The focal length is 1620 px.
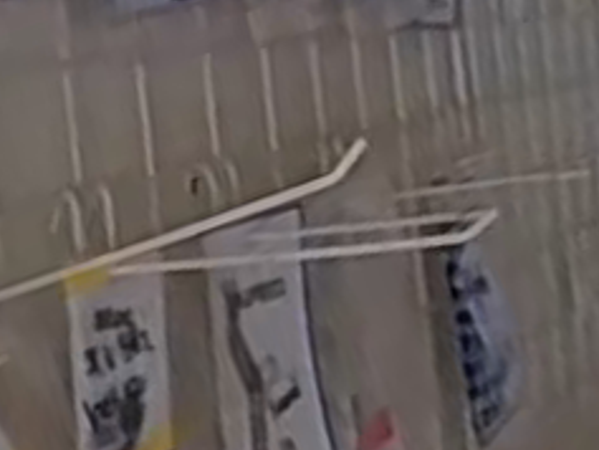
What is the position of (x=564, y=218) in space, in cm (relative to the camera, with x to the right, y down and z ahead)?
(20.2, -0.6, 126.5)

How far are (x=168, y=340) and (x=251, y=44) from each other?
15.9 centimetres

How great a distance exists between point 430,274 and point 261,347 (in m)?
0.225

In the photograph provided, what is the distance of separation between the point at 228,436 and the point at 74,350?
0.116m

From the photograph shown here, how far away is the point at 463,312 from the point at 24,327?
0.427 m

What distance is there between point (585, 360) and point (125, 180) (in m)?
0.652

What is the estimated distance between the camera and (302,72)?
857 mm

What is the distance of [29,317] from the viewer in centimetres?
64.2

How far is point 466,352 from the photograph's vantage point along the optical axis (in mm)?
1020

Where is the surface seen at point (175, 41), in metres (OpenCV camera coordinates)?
(-0.057, -0.085, 0.745)

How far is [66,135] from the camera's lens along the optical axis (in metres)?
0.683

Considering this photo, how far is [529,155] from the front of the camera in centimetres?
118.7

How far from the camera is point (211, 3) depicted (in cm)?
75.7

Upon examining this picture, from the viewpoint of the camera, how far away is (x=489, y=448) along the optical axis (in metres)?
1.050

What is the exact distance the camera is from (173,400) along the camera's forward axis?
722 millimetres

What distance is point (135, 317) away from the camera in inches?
27.43

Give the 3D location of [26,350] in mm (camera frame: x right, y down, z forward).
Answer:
(-109, 50, 642)
